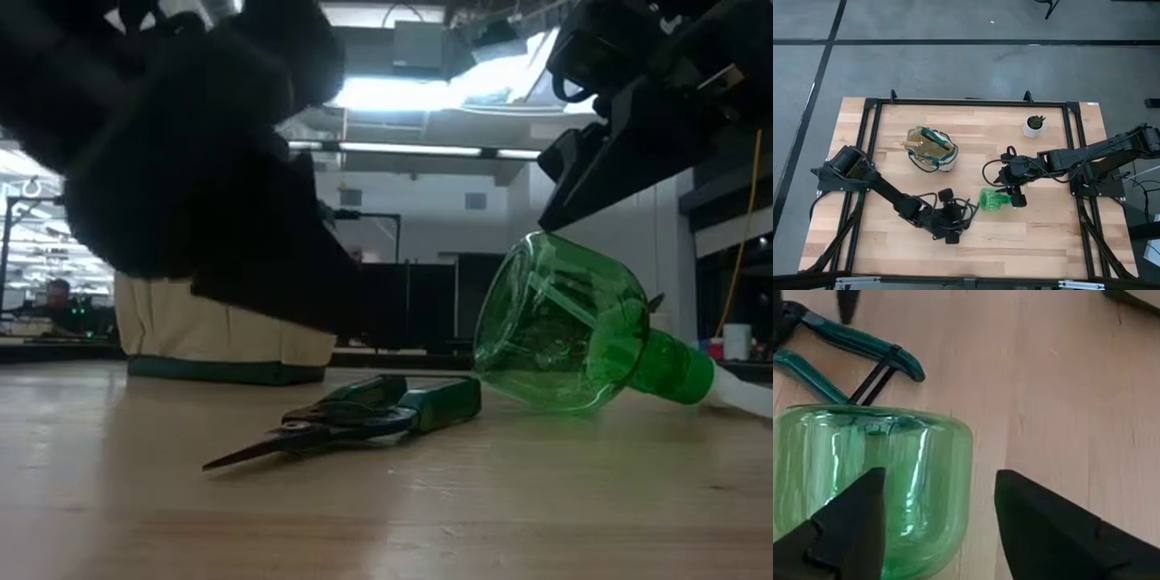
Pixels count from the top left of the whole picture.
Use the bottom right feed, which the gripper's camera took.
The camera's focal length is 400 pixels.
How far is the toppled spray bottle @ <927, 489> from me, looking through this camera (mm)?
132 millimetres

is the spot at pixel <894, 501> further away than 50 millimetres from cam
Yep

How far off is the spot at pixel <953, 301> from whoever took this picture (mm)?
265 millimetres

At what distance from the camera does the spot at pixel <838, 344> appear (mm)?
241 millimetres

is the camera less than 100 millimetres away from the spot at pixel <1035, 406>
Nope

